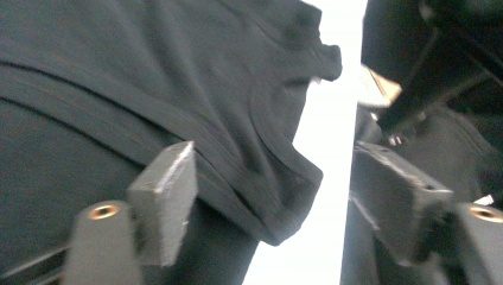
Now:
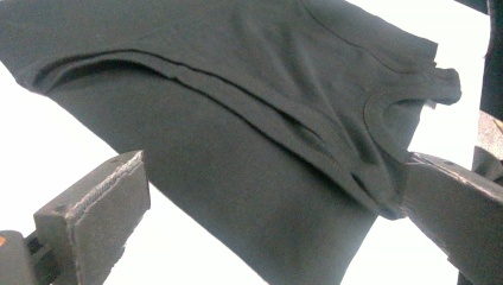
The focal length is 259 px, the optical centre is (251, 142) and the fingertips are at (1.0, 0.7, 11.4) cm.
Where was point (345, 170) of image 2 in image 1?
[226, 186]
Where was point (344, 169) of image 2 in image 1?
[225, 184]
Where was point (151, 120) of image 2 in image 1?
out of view
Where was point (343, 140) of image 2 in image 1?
[224, 145]
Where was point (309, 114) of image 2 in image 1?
[179, 117]
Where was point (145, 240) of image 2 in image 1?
out of view
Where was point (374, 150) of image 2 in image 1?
[259, 152]
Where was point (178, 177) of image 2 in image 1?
out of view
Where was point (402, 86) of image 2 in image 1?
[290, 65]
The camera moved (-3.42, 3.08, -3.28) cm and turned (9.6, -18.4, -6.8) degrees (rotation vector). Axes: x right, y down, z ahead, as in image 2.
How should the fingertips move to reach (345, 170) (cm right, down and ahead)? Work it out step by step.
Match in image 1: (226, 186)
Lens distortion: small
Without the rotation = (226, 186) rotated by (-9.6, 18.4, 6.8) degrees = (303, 236)
Parallax in y = 236 - 170 = 66 px
Pixels from centre = 236 - 142 = 94 px
Depth = (focal length × move down - pixels from centre × move ahead) / parallax = (259 × 3.08 - 94 × (-3.28)) / 66 = (797.72 - (-308.32)) / 66 = 1106.04 / 66 = 16.8 cm
Right of the camera = (x - centre x) × depth / focal length = (345 - 251) × 16.8 / 259 = 6.1 cm
Down from the camera = (y - centre y) × depth / focal length = (170 - 142) × 16.8 / 259 = 1.8 cm
Offset = (right, down, depth) - fingertips = (6.1, 1.8, 16.8) - (1.0, 0.7, 11.4) = (5.1, 1.1, 5.4) cm
Between the fingers? no
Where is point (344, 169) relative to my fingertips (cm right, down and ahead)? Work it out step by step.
Match in image 1: (225, 184)
Lens distortion: small
Without the rotation = (225, 184) rotated by (-9.6, 18.4, 6.8) degrees = (302, 233)
Parallax in y = 233 - 169 = 64 px
Pixels from centre = 233 - 142 = 91 px
Depth = (focal length × move down - pixels from centre × move ahead) / parallax = (259 × 3.08 - 91 × (-3.28)) / 64 = (797.72 - (-298.48)) / 64 = 1096.2 / 64 = 17.1 cm
Right of the camera = (x - centre x) × depth / focal length = (344 - 251) × 17.1 / 259 = 6.1 cm
Down from the camera = (y - centre y) × depth / focal length = (169 - 142) × 17.1 / 259 = 1.8 cm
Offset = (right, down, depth) - fingertips = (6.1, 1.8, 17.1) - (1.0, 0.7, 11.4) = (5.1, 1.1, 5.7) cm
Between the fingers? no
